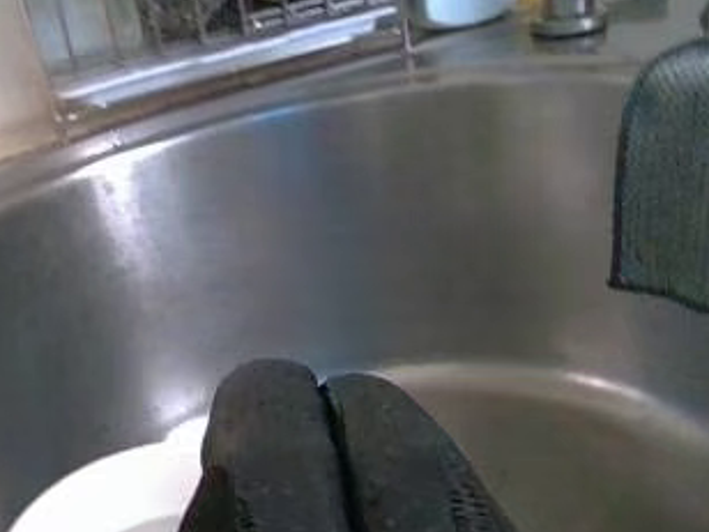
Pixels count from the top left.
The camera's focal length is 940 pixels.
Q1. What's the z-distance of the spot at (498, 261) from the camera (mm)? Answer in JSON.
A1. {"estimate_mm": 472}

Q2. What's the z-distance of the spot at (256, 236) from the camera (mm)? Answer in JSON.
A2. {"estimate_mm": 467}

Q3. What's the z-distance of the spot at (479, 279) from the camera (mm)? Answer in JSON.
A3. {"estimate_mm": 478}

Q4. What's the z-distance of the spot at (562, 353) from the camera (mm)? Answer in JSON.
A4. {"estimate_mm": 470}

Q5. What's the z-distance of the spot at (286, 342) from the camera (mm)? Answer in JSON.
A5. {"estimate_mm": 478}

Q6. What's the z-distance of the spot at (654, 266) from the camera (mm)? Answer in JSON.
A6. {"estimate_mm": 422}

Q7. does the camera sit more than 700 millimeters from the spot at (698, 160)
Answer in JSON.
A7. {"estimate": false}

